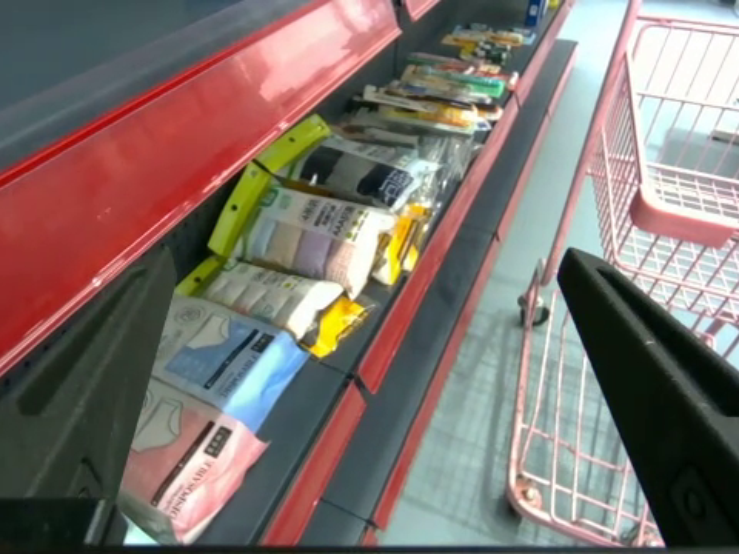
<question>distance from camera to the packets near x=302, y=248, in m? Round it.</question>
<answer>0.69 m</answer>
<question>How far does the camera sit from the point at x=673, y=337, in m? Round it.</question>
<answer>0.10 m</answer>
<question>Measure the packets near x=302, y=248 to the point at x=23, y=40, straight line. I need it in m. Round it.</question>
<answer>0.50 m</answer>
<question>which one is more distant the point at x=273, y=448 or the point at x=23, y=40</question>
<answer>the point at x=273, y=448</answer>
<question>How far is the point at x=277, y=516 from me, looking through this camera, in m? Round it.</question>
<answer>0.49 m</answer>
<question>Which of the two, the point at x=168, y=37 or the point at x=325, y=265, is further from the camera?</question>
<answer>the point at x=325, y=265</answer>
